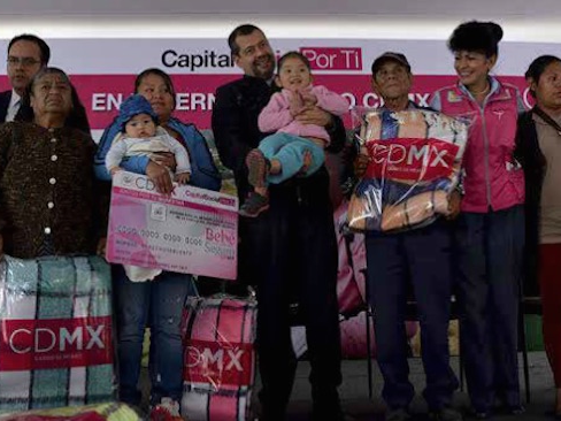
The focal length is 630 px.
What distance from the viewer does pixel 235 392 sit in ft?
7.76

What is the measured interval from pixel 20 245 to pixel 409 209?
147 cm

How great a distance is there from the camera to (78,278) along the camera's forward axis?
2.25m

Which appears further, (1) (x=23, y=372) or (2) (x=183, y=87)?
(2) (x=183, y=87)

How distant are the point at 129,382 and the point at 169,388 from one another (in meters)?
0.15

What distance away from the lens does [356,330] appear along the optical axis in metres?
3.99

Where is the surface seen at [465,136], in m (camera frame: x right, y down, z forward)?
(0.73, -0.29, 2.56)

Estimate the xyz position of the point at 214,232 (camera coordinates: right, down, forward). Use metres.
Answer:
(-0.27, 0.09, 2.53)

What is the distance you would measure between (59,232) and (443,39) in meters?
2.48

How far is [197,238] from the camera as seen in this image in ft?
8.12

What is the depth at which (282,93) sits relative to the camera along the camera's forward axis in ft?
8.27

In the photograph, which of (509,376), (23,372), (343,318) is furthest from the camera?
(343,318)

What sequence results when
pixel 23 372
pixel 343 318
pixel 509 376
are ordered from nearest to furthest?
pixel 23 372 < pixel 509 376 < pixel 343 318

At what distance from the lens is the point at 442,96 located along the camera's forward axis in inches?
109

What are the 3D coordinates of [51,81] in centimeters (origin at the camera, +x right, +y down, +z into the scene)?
(-88, -50, 237)

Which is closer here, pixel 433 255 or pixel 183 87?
pixel 433 255

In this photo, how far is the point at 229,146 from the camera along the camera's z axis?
2.56 m

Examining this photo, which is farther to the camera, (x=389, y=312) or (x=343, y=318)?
(x=343, y=318)

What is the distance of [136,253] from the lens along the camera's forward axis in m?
2.33

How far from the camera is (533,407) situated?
2780mm

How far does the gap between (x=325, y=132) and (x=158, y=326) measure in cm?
99

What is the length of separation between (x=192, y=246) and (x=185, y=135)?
1.50 ft

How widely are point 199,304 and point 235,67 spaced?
62.9 inches
